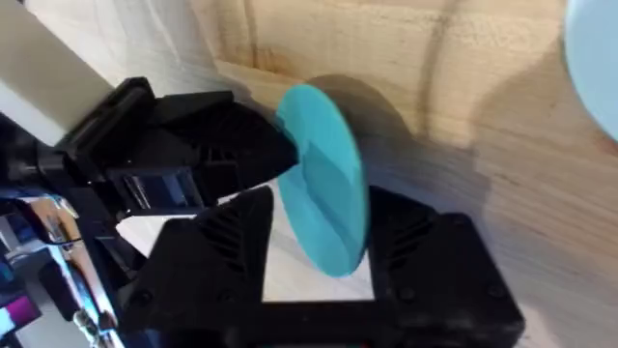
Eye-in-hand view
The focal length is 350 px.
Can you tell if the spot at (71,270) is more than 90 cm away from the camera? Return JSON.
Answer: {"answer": true}
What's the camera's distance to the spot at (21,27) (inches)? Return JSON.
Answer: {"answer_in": 7.9}
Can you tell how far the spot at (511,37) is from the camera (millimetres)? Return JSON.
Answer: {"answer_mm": 141}
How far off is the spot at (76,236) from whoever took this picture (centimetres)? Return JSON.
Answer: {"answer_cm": 130.8}
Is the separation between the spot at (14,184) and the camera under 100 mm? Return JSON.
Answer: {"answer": false}
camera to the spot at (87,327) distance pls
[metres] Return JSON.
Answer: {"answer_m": 1.743}
